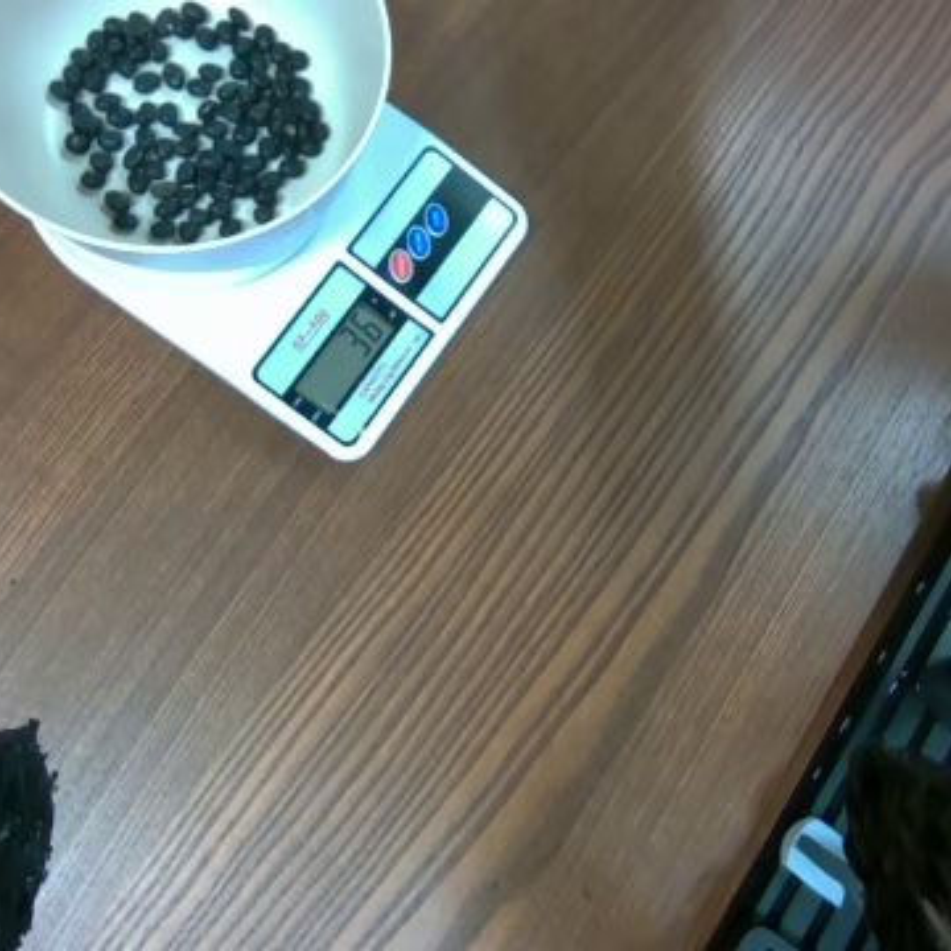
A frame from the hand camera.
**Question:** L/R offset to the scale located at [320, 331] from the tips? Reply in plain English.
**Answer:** The lateral move that lines the hand up with the scale located at [320, 331] is 6.5 centimeters left.

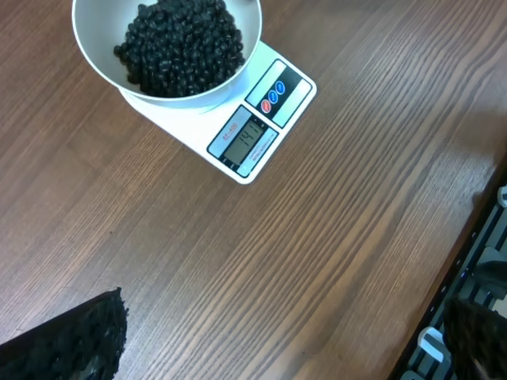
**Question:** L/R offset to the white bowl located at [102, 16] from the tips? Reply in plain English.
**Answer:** The lateral move that lines the hand up with the white bowl located at [102, 16] is 18.4 centimeters left.

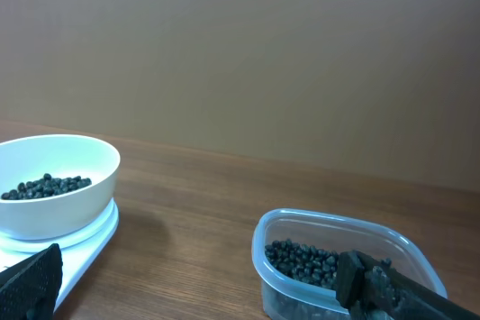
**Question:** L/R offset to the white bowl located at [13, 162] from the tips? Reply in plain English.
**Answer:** The lateral move that lines the hand up with the white bowl located at [13, 162] is 24.7 centimeters left.

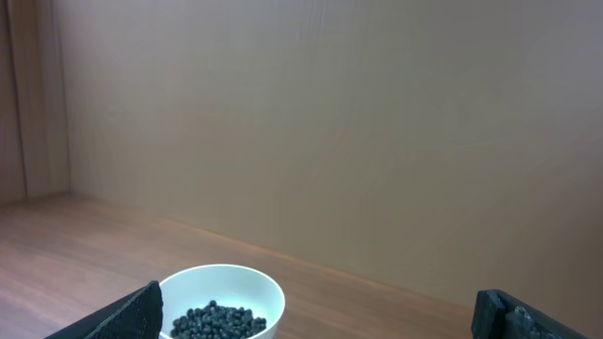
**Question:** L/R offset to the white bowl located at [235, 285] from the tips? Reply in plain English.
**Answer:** The lateral move that lines the hand up with the white bowl located at [235, 285] is 13.4 centimeters left.

